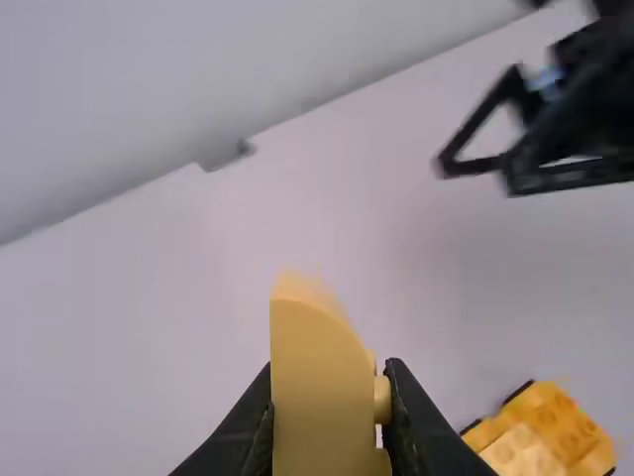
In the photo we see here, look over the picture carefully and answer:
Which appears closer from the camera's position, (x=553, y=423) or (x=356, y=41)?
(x=553, y=423)

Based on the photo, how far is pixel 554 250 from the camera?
35.2 centimetres

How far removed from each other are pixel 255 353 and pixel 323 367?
22.9 centimetres

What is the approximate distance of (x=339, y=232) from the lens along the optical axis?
37.0 centimetres

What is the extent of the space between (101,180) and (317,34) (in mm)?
307

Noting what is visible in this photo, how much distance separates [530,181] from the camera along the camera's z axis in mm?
146

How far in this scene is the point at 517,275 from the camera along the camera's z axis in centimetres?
33.6

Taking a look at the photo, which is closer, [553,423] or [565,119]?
[565,119]

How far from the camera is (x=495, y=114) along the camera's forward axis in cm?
49.2

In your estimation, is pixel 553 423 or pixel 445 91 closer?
pixel 553 423

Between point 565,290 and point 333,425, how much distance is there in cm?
32.0

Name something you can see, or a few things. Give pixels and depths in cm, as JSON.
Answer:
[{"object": "yellow block", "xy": [319, 391], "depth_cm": 7.9}]

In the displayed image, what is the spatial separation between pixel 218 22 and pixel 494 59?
1.386ft

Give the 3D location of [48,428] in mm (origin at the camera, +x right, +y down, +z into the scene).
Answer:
(-190, 128, 262)

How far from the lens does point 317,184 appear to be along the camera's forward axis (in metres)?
0.414

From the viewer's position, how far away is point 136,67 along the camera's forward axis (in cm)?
37.3

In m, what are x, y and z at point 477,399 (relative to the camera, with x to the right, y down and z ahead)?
(0.107, 0.111, 0.270)

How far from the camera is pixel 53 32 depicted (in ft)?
1.046
